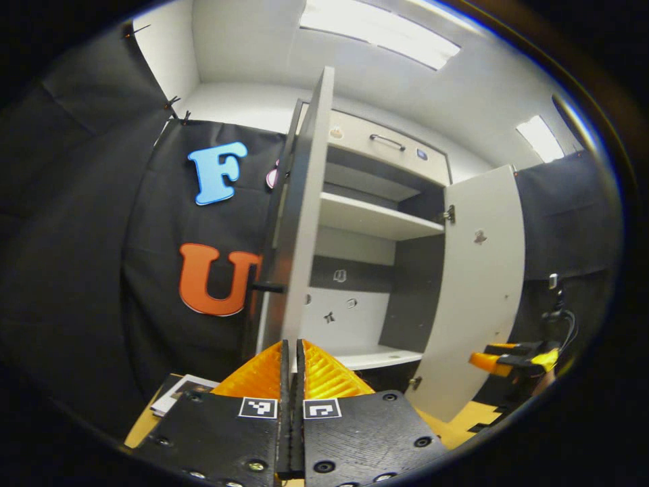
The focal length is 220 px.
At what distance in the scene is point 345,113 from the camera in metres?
0.462

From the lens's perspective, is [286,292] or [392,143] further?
[392,143]

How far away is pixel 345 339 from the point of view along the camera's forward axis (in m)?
0.675

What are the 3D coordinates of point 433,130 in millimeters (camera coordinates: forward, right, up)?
(1780, 1188, 1330)

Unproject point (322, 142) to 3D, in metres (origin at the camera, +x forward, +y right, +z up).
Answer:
(0.166, 0.000, 0.097)

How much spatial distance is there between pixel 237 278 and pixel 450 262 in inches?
26.58

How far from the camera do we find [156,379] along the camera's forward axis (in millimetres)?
481

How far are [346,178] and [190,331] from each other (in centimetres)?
77.5

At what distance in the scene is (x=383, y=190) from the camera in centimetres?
65.5

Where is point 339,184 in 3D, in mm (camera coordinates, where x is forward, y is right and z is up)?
(644, 50, 204)

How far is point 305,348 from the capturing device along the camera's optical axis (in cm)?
12.5

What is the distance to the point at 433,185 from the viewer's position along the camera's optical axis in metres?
0.560

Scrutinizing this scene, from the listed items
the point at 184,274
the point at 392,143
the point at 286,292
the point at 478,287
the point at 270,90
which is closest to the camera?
the point at 286,292

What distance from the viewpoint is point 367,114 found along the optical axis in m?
1.514

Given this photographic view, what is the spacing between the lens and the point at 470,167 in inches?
76.42

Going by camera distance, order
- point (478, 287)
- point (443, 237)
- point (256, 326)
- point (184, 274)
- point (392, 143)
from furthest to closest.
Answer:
point (184, 274)
point (443, 237)
point (392, 143)
point (478, 287)
point (256, 326)

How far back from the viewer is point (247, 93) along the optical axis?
940mm

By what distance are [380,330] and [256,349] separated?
0.546 metres

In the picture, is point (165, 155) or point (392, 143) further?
point (165, 155)

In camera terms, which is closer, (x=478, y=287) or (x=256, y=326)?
(x=256, y=326)

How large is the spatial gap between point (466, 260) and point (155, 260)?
0.951 metres

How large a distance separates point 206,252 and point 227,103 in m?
0.969

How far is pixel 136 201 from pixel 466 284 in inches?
41.97
